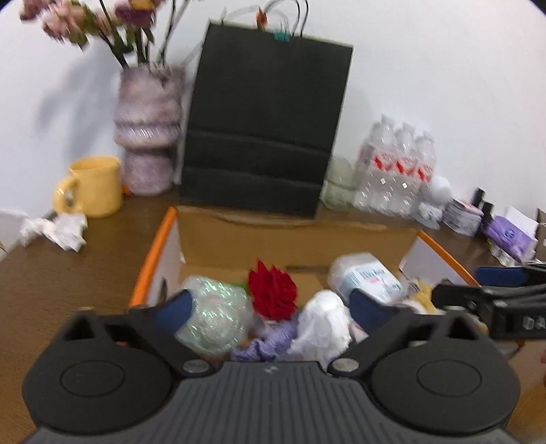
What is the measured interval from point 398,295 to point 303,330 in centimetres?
11.6

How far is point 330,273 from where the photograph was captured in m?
0.28

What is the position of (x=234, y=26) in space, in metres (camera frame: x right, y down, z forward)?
(-0.061, -0.333, 0.320)

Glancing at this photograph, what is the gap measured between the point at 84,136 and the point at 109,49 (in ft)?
0.71

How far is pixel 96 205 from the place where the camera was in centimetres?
33.1

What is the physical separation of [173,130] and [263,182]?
189 mm

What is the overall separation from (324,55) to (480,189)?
66.3cm

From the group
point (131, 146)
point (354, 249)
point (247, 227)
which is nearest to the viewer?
point (247, 227)

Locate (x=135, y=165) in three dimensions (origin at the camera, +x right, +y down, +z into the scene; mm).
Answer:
(-247, -114, 408)

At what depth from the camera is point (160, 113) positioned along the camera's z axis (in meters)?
0.37

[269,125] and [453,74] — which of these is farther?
[453,74]

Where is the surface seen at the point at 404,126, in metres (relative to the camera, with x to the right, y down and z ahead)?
(0.304, -0.233, 0.492)

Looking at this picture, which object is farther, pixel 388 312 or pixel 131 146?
pixel 131 146

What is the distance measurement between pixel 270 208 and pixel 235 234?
19.2 cm

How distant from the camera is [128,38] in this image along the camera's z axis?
0.960 ft

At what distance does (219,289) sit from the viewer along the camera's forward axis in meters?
0.18

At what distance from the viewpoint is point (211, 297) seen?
17.2 centimetres

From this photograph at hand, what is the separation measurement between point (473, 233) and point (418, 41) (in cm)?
55.5

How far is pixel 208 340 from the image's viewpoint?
0.528 ft

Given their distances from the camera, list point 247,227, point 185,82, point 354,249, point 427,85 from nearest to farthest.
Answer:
point 247,227 → point 354,249 → point 185,82 → point 427,85

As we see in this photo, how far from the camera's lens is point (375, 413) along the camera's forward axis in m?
0.04

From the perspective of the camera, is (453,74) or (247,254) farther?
(453,74)

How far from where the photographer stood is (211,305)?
17.1 cm
